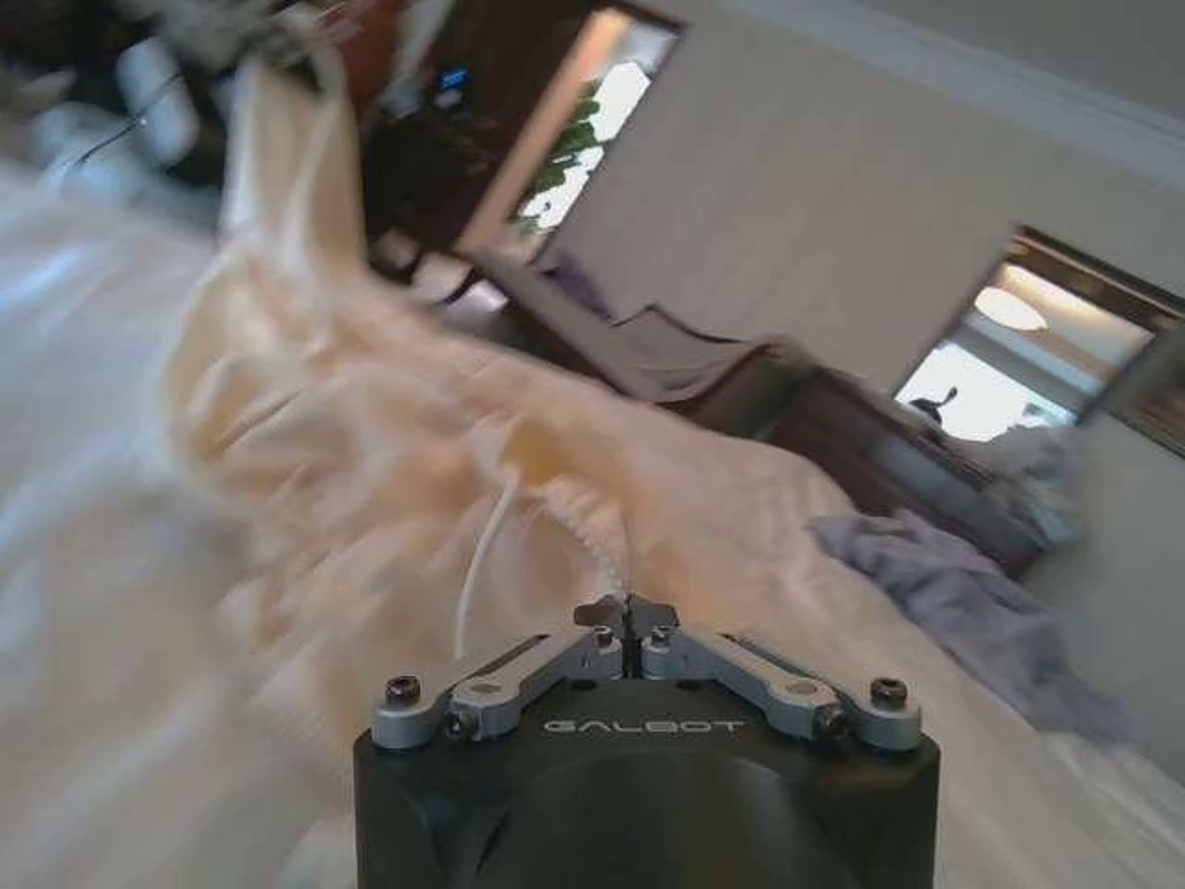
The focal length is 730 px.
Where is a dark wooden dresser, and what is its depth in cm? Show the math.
Pixel: (882, 462)
Opposite edges: (791, 402), (1031, 563)
Size in pixels = sqrt((1031 - 791)^2 + (563 - 402)^2) = 289 px
Actual size ≈ 111.8 cm
Depth = focal length * actual size / size in pixels = 730 * 111.8 / 289 = 282.4 cm
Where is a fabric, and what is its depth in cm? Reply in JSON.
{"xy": [952, 591], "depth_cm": 102.4}
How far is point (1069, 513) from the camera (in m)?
2.70
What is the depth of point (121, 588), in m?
0.26
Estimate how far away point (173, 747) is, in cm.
22.2
